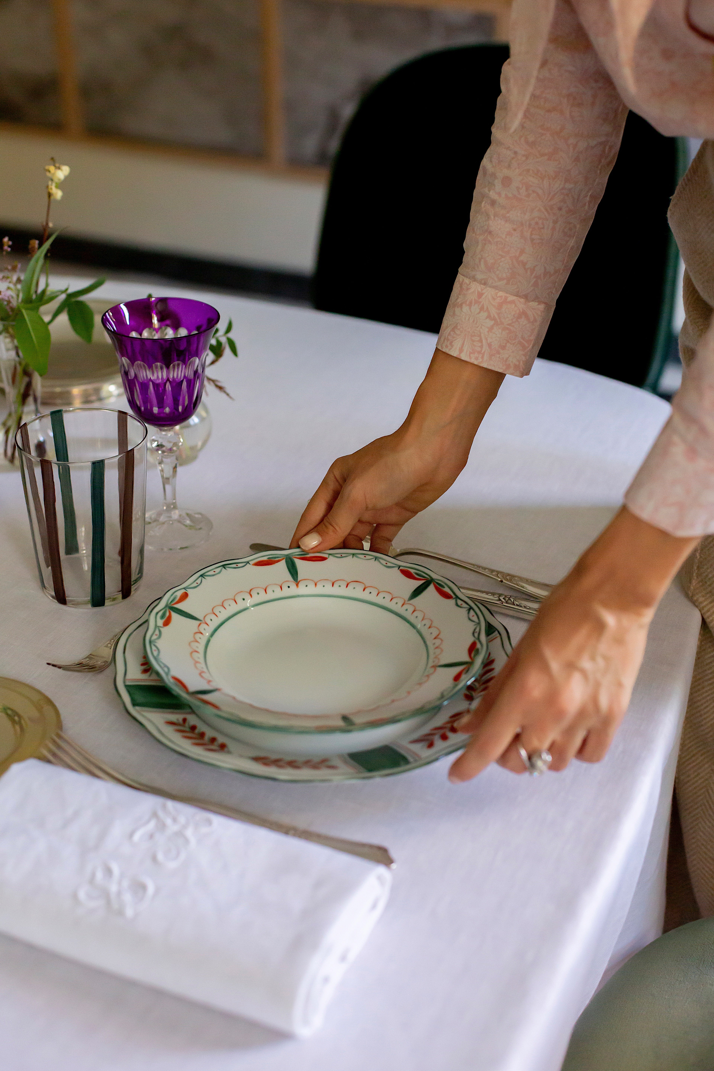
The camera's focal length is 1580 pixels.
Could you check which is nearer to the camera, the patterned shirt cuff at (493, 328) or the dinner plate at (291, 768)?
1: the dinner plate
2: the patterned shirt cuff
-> 1
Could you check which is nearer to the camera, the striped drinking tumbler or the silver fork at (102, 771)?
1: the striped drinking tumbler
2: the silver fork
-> 2
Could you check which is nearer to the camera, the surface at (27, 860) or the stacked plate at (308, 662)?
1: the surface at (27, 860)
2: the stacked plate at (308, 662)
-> 1
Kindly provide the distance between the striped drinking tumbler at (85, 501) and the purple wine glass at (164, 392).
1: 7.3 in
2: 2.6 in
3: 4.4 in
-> 3
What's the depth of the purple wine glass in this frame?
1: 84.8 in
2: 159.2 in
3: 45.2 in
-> 3
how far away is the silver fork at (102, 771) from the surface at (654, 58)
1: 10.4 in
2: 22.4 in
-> 2
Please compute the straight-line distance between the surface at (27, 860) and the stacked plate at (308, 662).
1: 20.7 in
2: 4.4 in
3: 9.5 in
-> 3
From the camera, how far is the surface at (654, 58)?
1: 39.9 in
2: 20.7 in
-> 1
